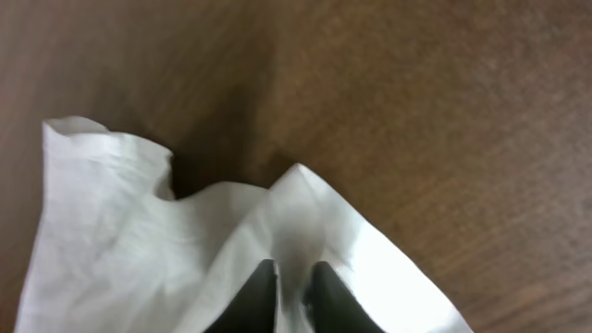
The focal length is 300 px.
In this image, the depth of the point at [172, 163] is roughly 16.2 centimetres.
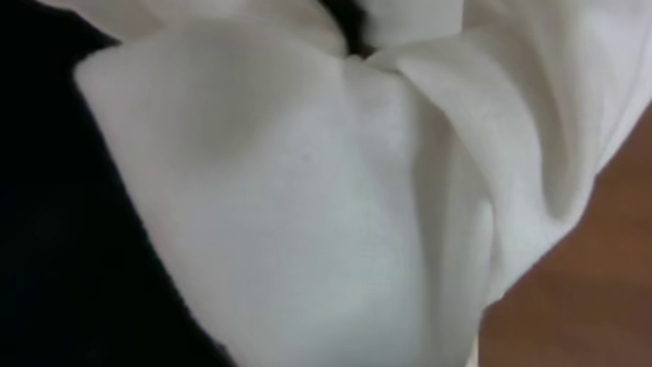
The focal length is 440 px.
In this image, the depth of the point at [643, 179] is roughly 28.6 centimetres.
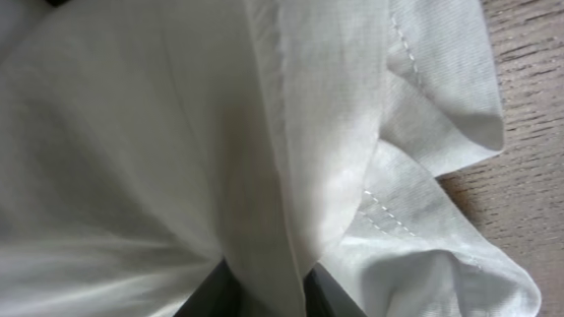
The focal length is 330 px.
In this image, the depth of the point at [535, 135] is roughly 8.4 centimetres.
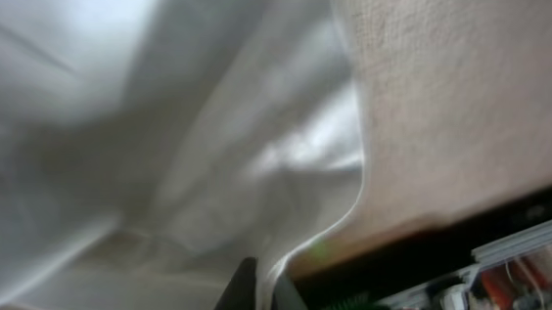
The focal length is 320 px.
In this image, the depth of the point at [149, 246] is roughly 14.9 centimetres.
